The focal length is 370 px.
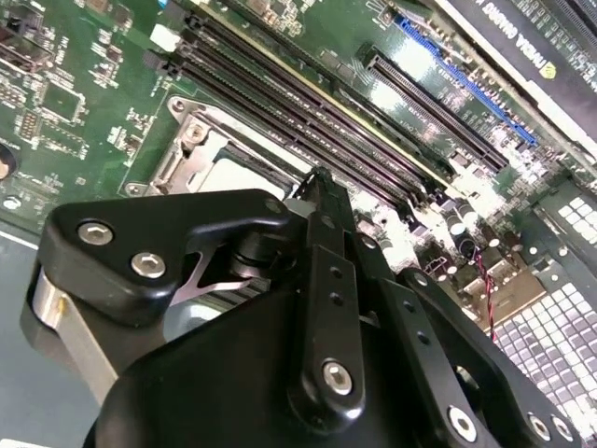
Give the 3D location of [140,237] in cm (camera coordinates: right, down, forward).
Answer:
(-3.4, 0.4, 8.0)

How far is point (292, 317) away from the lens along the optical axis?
83 mm

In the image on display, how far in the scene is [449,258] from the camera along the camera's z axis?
0.746ft

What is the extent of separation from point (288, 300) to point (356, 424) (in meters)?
0.03

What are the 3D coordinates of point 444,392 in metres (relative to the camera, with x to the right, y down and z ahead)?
(0.029, 0.033, 0.072)

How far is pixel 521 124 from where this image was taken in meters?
0.17

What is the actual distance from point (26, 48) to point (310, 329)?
16.5 centimetres

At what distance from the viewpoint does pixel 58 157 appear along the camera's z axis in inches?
7.39

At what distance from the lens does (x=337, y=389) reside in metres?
0.06

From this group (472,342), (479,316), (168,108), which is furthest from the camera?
(479,316)

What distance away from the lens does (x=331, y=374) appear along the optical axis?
6.5cm

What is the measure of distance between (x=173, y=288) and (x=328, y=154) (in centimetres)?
12.7

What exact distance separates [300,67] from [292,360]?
4.46 inches

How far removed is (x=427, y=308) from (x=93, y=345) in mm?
87

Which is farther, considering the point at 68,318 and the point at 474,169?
the point at 474,169

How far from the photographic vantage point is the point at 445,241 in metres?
0.23

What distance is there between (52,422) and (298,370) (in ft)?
0.53

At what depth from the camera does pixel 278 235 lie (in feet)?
0.37

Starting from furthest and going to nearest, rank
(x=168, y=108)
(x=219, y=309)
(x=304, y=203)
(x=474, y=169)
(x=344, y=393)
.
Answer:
(x=219, y=309), (x=474, y=169), (x=168, y=108), (x=304, y=203), (x=344, y=393)

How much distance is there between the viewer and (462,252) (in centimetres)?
21.5

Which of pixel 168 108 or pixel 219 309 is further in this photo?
pixel 219 309

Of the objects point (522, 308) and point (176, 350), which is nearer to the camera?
point (176, 350)

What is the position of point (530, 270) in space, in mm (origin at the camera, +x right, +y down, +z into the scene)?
(133, 28, 209)
